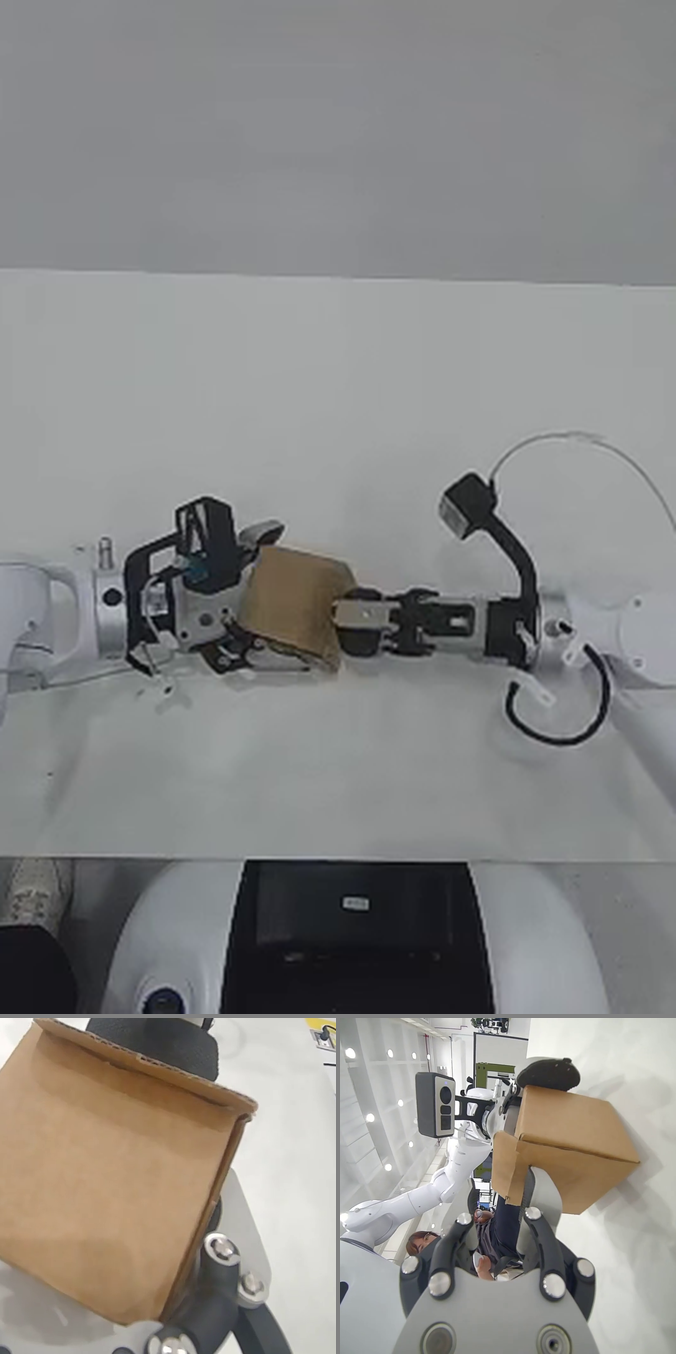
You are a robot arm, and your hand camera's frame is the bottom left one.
Operator: Give me the range from the camera to the carton at (84,1194).
Robot: approx. 3.6 inches
Operator: Tell me how far into the scene point (300,1042) sits, measured from the camera.
Robot: approx. 13.1 inches
Operator: Can you measure point (300,1042) to the carton at (84,1194)?
Robot: approx. 12.7 inches
Operator: What's the camera depth reading for point (183,1318)?
Robot: approx. 3.0 inches
Operator: depth of point (68,1138)
Robot: approx. 3.7 inches
